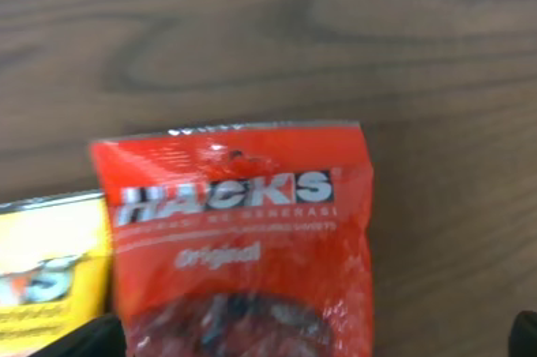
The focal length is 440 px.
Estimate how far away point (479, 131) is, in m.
0.217
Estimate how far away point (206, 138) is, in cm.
18.8
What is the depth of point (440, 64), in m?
0.231
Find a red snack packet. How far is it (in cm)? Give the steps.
Pixel: (240, 198)
Edge pixels: (115, 291), (370, 276)
Size in pixels = sqrt((370 - 115)^2 + (291 - 276)^2) = 255 px
Physical size: about 9.5 cm
Distance from the camera = focal length * physical size / size in pixels = 440 * 9.5 / 255 = 16.4 cm
